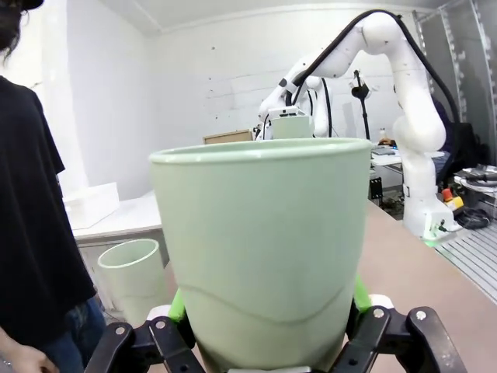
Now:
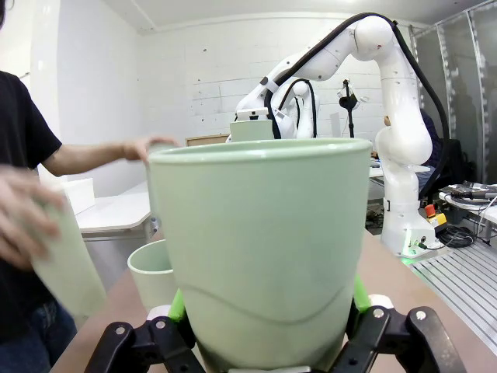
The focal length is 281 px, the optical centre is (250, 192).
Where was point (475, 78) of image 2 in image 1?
[482, 61]
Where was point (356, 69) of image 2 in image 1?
[366, 60]
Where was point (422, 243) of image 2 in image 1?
[442, 226]
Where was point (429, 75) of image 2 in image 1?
[436, 63]
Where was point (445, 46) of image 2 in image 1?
[450, 29]
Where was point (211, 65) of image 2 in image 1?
[221, 63]
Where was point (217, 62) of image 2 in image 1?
[227, 60]
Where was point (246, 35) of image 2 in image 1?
[253, 31]
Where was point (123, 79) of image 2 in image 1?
[135, 83]
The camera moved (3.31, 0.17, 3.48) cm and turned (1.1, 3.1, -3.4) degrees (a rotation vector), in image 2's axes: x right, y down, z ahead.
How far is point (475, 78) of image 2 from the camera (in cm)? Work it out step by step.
Match in image 1: (482, 61)
Lens distortion: too large to triangulate
Depth: about 246.8 cm
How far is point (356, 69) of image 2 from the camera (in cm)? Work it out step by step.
Match in image 1: (366, 60)
Lens distortion: too large to triangulate
Depth: about 316.0 cm
